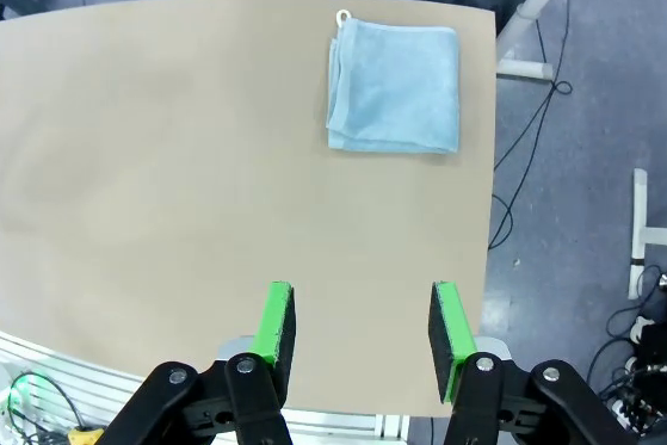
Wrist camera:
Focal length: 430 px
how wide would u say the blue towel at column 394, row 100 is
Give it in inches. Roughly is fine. 7 inches.
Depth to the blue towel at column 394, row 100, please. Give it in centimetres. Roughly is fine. 56 centimetres.
